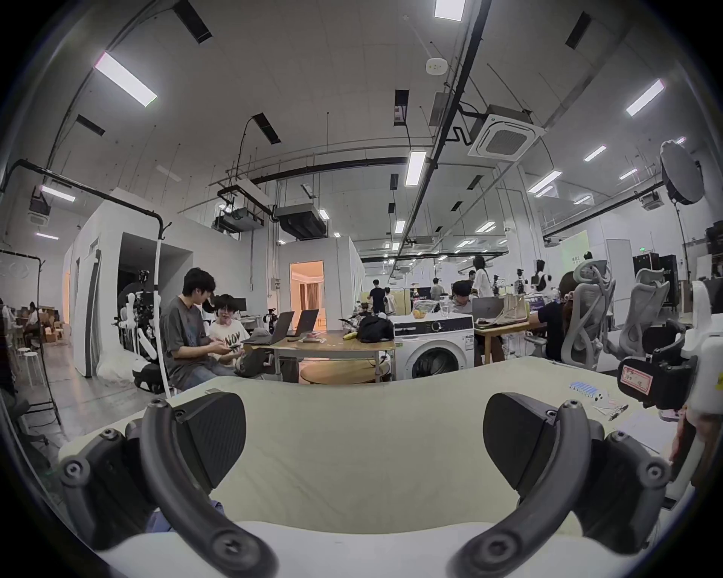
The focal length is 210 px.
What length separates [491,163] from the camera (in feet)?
17.708

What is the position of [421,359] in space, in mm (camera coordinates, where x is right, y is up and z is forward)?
(426, -494, 1436)

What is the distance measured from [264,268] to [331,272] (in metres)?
2.045

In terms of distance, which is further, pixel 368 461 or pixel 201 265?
pixel 201 265

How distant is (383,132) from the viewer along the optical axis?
4.498 m

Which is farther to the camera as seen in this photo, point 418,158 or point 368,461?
point 418,158

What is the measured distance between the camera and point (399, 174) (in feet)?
21.071

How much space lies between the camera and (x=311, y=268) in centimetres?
676.0

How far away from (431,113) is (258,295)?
6706 mm

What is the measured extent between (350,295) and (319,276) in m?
1.208

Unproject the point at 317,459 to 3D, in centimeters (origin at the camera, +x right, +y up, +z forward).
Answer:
(-11.9, -45.7, 45.2)

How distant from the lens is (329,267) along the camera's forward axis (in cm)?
652.9

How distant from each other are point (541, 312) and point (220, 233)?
259.75 inches

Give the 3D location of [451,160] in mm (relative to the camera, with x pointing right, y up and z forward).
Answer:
(2785, 4042, 5539)

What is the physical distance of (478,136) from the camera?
2.371 metres

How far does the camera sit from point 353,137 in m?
4.658

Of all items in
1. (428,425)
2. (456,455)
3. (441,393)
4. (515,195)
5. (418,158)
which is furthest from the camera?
(515,195)

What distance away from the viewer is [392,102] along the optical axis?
3538 millimetres

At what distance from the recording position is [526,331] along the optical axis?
1.348 m

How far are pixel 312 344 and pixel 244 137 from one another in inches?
224.97

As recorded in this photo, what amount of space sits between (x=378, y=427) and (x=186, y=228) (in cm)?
546.8

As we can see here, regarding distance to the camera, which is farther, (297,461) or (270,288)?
(270,288)

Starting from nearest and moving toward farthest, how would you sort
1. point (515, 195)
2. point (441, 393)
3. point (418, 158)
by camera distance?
point (441, 393) < point (418, 158) < point (515, 195)
